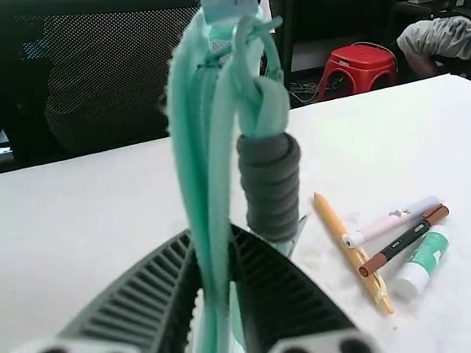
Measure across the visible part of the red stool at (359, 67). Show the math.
Actual span ≈ 36.6 cm
Endpoints: (323, 75), (395, 61)
Span in the image = √((395 − 323)² + (75 − 61)²) = 73 px
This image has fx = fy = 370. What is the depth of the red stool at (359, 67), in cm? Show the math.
Depth = focal length × actual span ÷ span in the image = 370 × 36.6 ÷ 73 = 185.5 cm
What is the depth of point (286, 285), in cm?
10.1
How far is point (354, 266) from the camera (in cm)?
30.8
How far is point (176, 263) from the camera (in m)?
0.11
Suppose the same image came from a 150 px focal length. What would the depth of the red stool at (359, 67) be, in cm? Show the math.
Depth = focal length × actual span ÷ span in the image = 150 × 36.6 ÷ 73 = 75.2 cm
